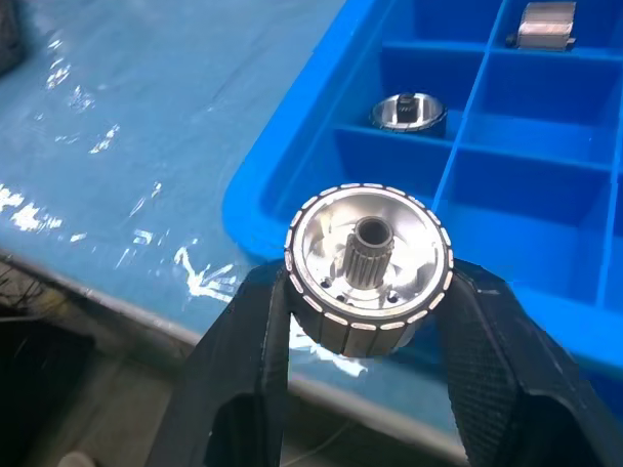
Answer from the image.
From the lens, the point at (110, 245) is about 23.3 cm away.
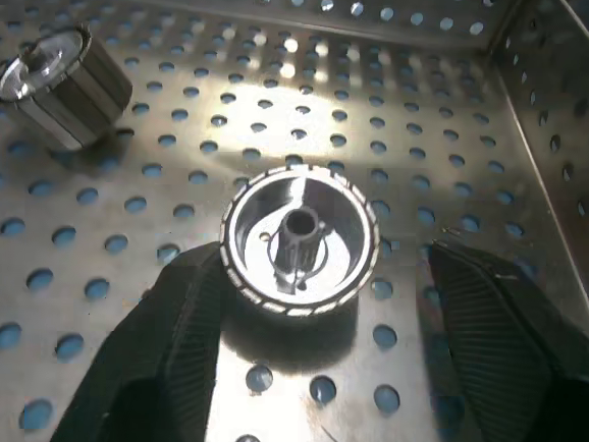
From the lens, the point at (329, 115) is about 16.0 cm away.
